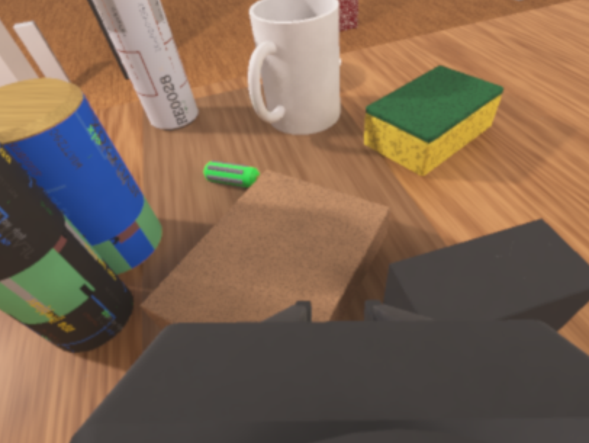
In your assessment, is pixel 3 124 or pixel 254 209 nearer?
pixel 3 124

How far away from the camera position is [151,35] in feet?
1.10

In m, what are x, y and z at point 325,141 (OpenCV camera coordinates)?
(0.033, -0.080, 0.361)

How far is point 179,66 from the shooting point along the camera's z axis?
0.37 metres

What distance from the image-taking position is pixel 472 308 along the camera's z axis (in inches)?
6.17

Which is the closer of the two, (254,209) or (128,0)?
(254,209)

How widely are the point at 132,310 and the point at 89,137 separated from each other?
113 mm

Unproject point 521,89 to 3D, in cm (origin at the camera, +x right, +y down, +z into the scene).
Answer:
(25.9, -14.9, 39.3)

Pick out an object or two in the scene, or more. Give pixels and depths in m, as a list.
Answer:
- mug (296,61): 0.320 m
- box (274,256): 0.230 m
- sponge (431,118): 0.297 m
- can (25,249): 0.171 m
- screwdriver (231,175): 0.314 m

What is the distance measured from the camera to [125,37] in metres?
0.33

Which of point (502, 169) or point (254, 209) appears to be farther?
point (502, 169)

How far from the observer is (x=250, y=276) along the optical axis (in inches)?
8.69

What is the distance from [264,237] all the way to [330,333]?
0.17 metres

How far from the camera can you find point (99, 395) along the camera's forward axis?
0.21 metres

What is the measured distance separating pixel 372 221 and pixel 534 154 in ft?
0.64

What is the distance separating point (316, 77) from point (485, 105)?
0.15 metres

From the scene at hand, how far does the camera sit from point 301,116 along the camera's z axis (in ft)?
1.18

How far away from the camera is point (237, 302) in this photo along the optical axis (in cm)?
20.9
